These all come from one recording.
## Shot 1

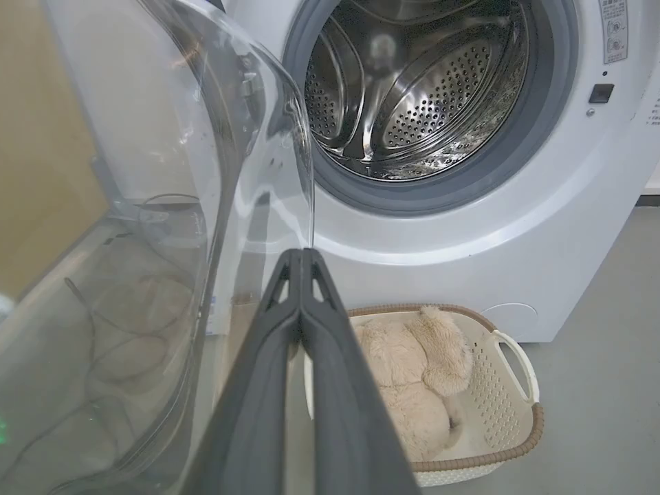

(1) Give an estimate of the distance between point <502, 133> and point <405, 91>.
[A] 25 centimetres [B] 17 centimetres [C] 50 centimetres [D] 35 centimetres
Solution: [D] 35 centimetres
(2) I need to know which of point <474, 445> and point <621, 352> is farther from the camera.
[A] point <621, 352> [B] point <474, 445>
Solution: [A] point <621, 352>
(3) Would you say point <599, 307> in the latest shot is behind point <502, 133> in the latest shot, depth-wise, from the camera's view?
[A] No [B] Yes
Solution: [B] Yes
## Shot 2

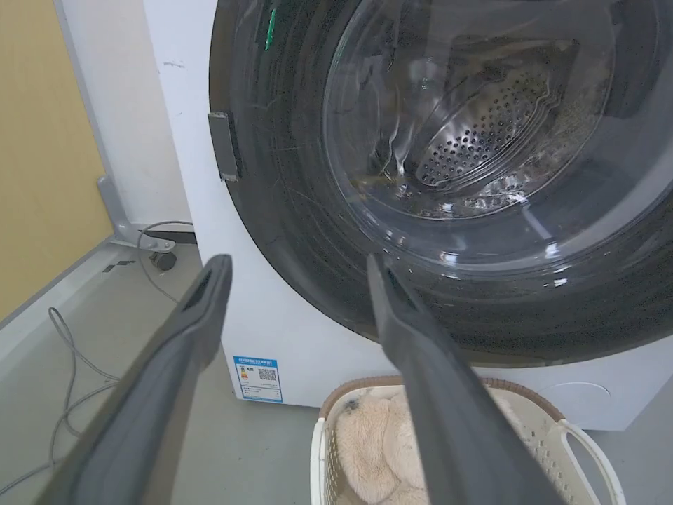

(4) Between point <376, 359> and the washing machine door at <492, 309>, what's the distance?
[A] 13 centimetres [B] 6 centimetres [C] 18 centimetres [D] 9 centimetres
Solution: [C] 18 centimetres
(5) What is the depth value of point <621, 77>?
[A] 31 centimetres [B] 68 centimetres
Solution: [A] 31 centimetres
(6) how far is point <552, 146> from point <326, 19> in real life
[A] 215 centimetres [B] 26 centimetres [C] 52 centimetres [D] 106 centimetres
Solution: [B] 26 centimetres
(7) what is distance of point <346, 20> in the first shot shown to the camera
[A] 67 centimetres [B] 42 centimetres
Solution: [A] 67 centimetres
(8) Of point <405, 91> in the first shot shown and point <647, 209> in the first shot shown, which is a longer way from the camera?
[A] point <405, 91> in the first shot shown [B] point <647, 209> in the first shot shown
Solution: [B] point <647, 209> in the first shot shown
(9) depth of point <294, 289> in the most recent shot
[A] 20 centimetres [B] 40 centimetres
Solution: [B] 40 centimetres
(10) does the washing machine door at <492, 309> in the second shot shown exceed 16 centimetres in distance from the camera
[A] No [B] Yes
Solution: [B] Yes
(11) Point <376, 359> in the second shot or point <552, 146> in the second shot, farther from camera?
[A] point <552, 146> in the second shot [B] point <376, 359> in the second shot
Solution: [B] point <376, 359> in the second shot
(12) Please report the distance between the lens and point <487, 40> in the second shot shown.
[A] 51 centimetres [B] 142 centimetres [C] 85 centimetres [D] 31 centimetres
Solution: [D] 31 centimetres
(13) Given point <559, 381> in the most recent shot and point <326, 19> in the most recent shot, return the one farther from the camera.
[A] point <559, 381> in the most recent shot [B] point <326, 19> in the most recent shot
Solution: [A] point <559, 381> in the most recent shot
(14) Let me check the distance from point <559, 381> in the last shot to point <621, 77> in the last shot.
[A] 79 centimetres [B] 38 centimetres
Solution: [B] 38 centimetres
